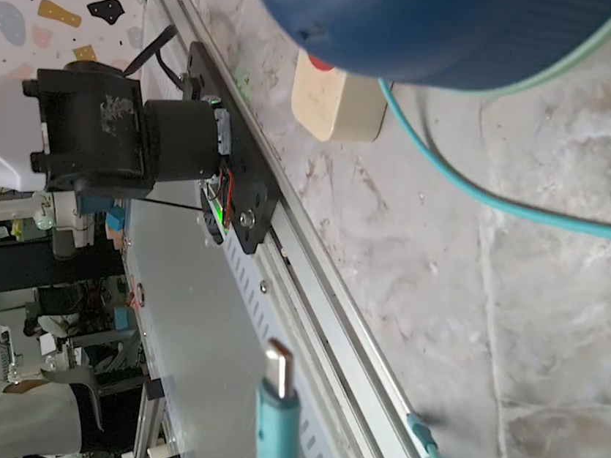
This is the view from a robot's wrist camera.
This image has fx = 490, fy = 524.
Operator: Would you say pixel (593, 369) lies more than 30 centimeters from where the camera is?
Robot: No.
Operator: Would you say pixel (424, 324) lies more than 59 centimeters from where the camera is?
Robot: No.
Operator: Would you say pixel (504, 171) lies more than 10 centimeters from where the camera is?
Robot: Yes.
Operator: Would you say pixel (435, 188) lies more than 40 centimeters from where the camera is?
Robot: No.
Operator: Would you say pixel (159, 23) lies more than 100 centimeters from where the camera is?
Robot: No.
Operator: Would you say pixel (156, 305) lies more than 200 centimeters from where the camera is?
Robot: No.
